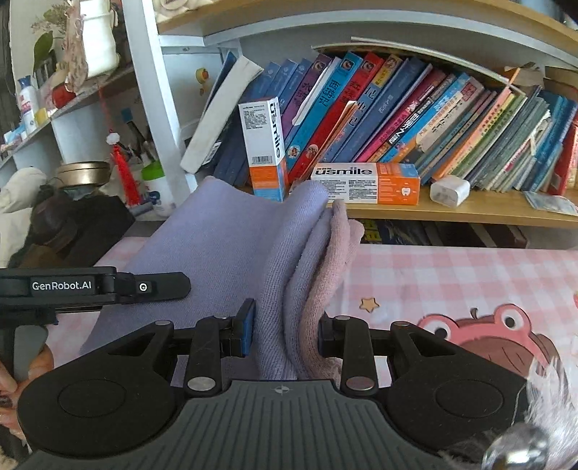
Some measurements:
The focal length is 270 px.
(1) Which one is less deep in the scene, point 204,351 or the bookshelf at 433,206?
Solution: point 204,351
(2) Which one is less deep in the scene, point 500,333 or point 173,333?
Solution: point 173,333
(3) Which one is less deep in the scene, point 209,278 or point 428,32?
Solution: point 209,278
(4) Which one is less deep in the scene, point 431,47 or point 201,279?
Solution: point 201,279
